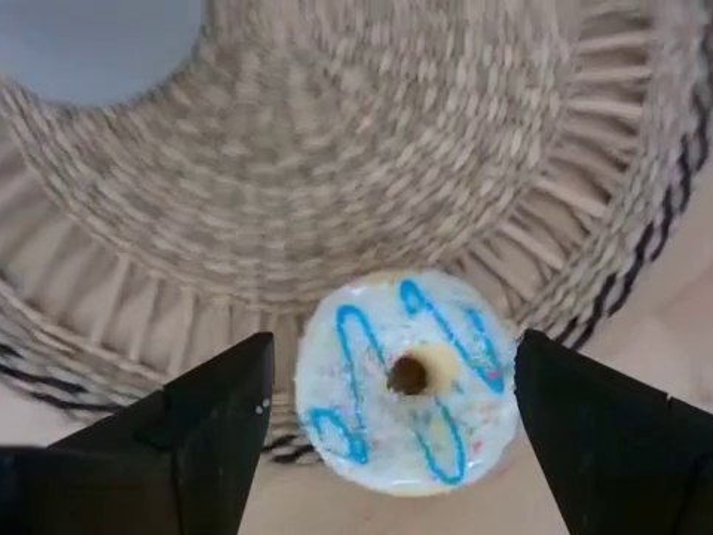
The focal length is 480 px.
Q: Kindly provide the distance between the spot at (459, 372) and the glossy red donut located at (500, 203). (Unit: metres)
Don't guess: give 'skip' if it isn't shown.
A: skip
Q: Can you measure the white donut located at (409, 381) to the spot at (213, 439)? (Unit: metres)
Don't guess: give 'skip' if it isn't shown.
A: roughly 0.113 m
